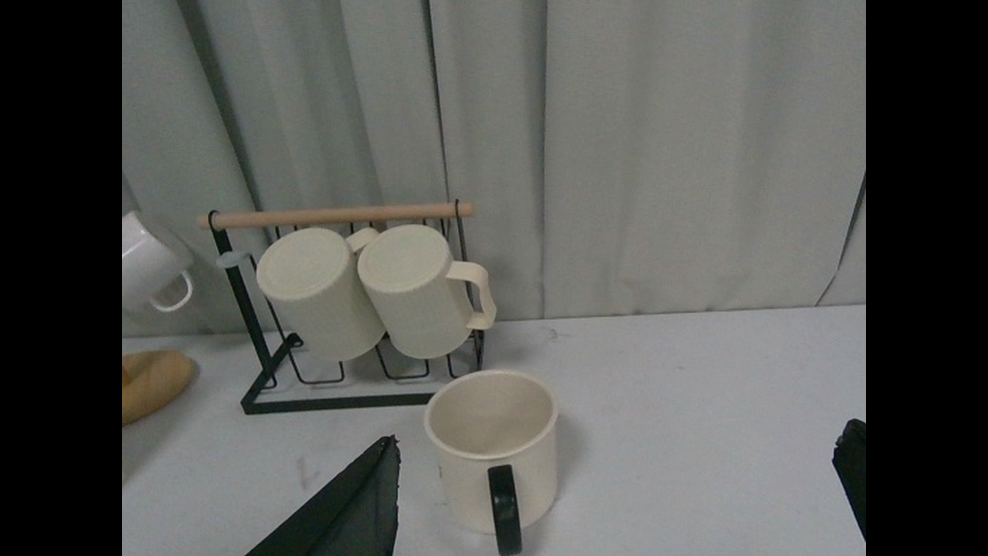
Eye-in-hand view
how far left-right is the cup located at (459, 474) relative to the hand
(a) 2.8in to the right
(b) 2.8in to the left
(b)
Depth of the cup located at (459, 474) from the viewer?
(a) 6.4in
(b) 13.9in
(b)
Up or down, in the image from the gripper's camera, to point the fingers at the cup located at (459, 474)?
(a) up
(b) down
(b)
